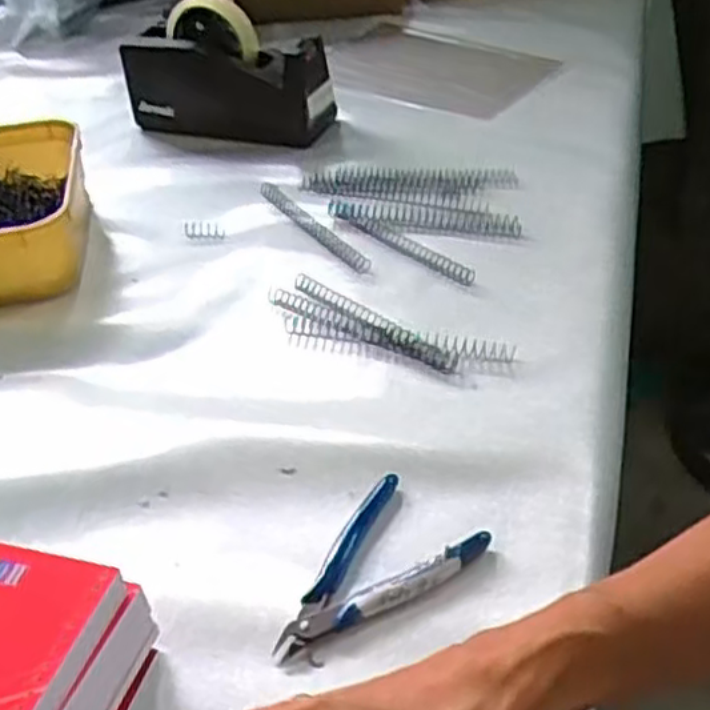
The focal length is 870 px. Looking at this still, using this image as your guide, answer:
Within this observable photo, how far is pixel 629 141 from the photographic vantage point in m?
0.823

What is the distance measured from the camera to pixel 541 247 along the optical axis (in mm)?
681

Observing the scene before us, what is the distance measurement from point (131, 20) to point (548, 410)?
3.531 feet

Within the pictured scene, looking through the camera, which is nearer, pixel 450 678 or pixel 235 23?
pixel 450 678

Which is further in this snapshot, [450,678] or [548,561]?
[548,561]

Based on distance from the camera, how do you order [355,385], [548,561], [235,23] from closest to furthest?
1. [548,561]
2. [355,385]
3. [235,23]

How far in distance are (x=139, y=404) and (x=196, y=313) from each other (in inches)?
4.21

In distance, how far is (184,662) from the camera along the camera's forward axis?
1.356 feet

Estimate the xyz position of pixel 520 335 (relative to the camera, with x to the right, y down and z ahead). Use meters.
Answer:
(0.110, -0.013, 0.579)

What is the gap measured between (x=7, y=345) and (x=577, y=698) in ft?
1.635

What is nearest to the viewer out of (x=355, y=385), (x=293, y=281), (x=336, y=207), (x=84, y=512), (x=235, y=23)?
(x=84, y=512)

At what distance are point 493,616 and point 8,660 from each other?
0.716ft

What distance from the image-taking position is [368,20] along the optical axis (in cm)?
115.2

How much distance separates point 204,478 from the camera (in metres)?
0.505

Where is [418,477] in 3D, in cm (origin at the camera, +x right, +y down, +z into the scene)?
(3.6, 6.9, 49.3)

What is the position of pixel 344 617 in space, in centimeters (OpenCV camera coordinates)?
(-0.5, 12.6, 41.8)

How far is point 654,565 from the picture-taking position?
0.318 m

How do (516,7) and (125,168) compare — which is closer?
(125,168)

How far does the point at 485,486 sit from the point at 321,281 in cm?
23.9

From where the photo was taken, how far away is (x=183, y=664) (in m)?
0.413

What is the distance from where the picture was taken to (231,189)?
79.8 centimetres

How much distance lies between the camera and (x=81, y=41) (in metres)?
1.215

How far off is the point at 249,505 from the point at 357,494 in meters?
0.061
